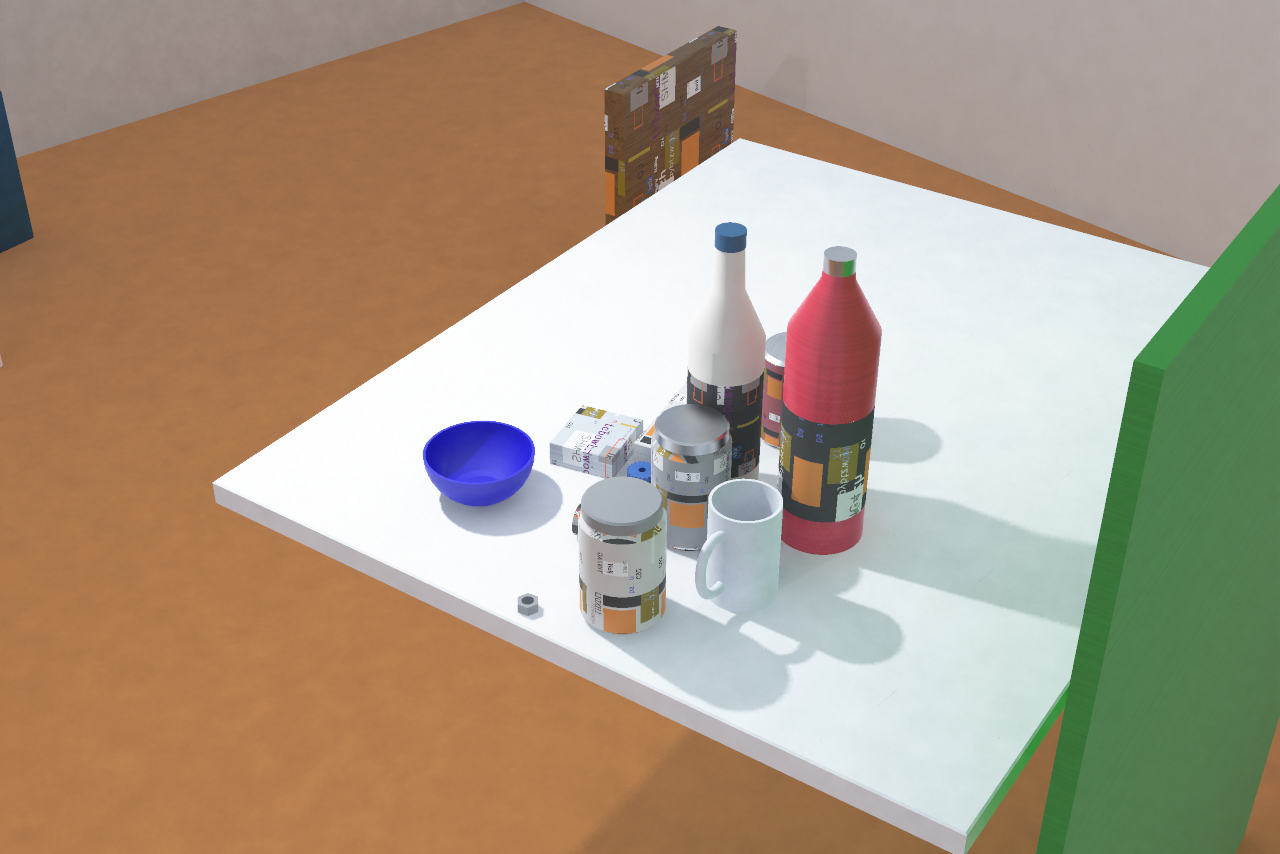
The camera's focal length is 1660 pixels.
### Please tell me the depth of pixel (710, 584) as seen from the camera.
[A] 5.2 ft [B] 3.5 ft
A

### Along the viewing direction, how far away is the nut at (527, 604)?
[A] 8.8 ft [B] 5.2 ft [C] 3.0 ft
B

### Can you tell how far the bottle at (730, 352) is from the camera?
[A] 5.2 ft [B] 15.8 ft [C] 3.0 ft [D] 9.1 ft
A

